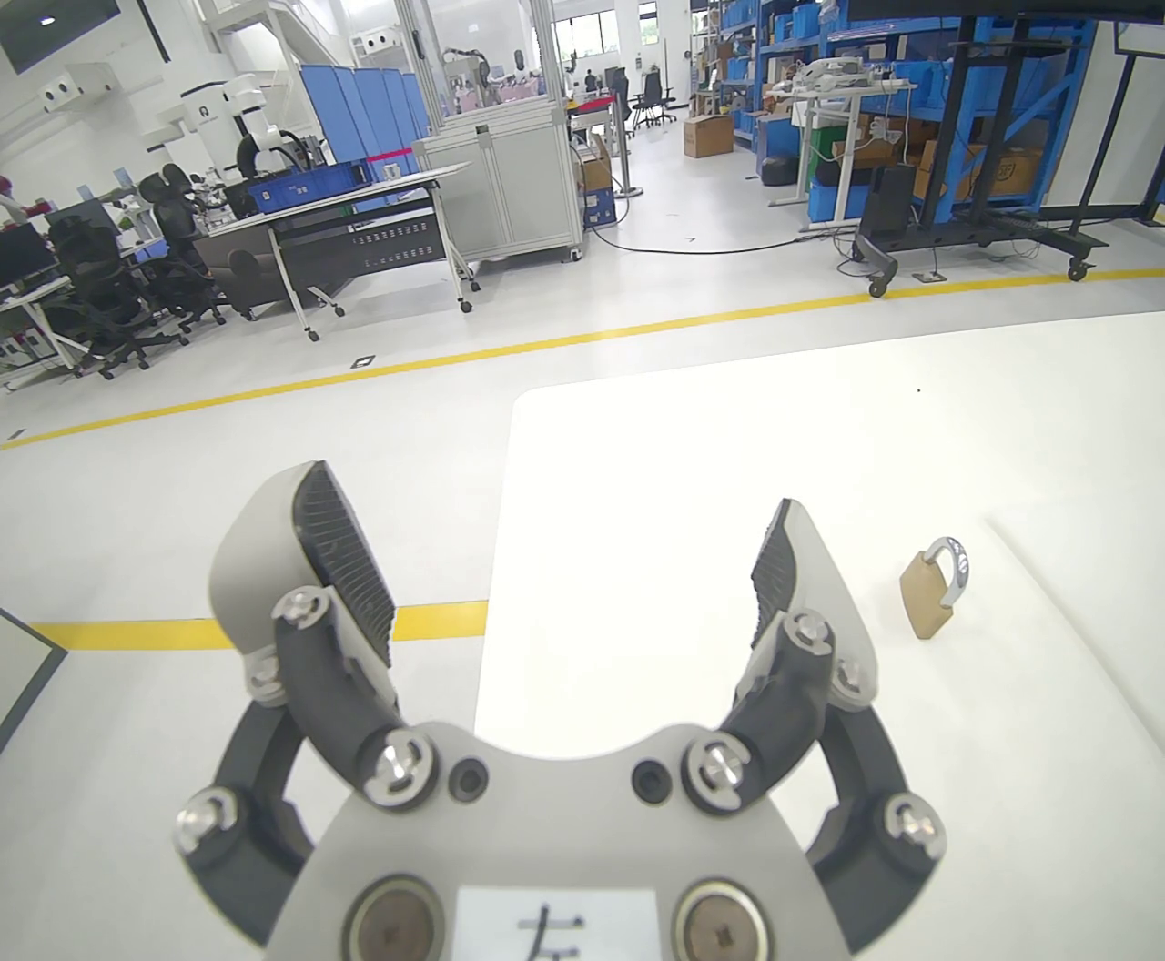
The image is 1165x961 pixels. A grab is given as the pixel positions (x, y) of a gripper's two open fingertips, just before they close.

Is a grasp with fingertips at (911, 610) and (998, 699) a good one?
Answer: No

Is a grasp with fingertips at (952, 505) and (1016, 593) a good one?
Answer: No

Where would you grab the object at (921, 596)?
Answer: [[894, 586], [979, 586]]

